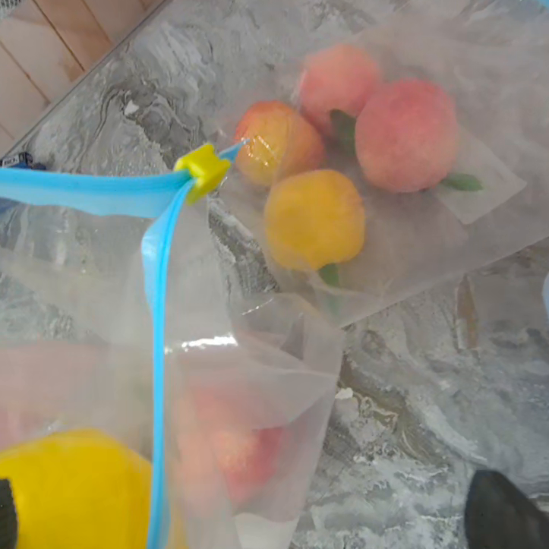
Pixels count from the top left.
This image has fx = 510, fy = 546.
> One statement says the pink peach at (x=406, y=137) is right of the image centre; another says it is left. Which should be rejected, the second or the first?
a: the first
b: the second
b
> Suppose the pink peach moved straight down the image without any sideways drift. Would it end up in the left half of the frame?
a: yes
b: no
b
